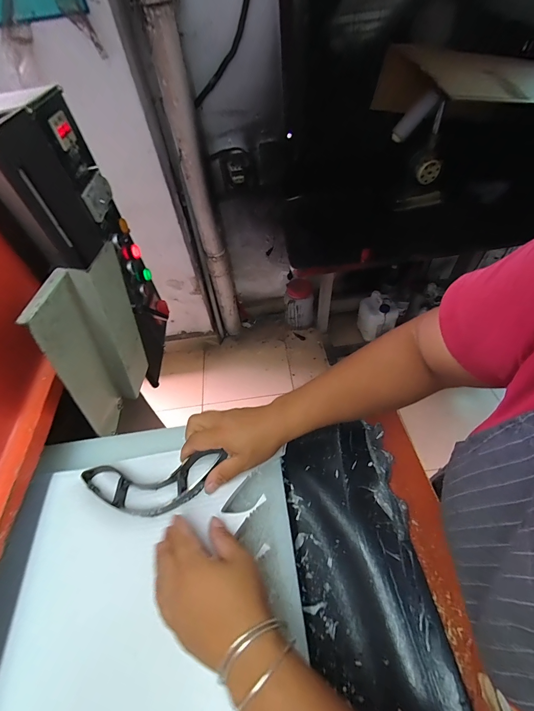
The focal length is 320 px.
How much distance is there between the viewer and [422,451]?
4.708 ft

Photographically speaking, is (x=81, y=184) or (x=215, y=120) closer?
(x=81, y=184)

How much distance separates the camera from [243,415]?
1.320ft

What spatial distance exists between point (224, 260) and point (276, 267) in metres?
0.324

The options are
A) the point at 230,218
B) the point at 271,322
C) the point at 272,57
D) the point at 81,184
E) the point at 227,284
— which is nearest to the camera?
the point at 81,184

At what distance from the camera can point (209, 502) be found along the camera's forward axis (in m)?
0.385

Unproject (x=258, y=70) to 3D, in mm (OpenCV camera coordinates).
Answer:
(-32, -1024, 1137)

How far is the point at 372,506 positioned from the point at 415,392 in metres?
0.154

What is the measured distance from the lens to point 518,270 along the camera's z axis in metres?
0.231

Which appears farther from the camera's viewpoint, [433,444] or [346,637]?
[433,444]

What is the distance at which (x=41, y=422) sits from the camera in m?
0.408

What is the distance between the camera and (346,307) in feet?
6.254

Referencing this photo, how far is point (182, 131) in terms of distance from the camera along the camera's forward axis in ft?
3.749

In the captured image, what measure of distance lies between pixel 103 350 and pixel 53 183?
0.251 meters

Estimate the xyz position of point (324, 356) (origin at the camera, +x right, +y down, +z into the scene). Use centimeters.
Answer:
(34.2, 0.8, 188.3)

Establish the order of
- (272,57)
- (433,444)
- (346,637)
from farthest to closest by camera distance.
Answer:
(433,444) > (272,57) > (346,637)

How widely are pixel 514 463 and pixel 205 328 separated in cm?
180.9

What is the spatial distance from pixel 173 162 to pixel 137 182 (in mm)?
217

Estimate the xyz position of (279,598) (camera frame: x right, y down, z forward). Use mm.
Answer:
(13, 257, 334)

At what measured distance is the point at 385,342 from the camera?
1.304ft

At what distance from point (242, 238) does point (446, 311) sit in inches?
60.03

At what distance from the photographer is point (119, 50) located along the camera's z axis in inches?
35.17

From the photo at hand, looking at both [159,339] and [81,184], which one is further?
[159,339]
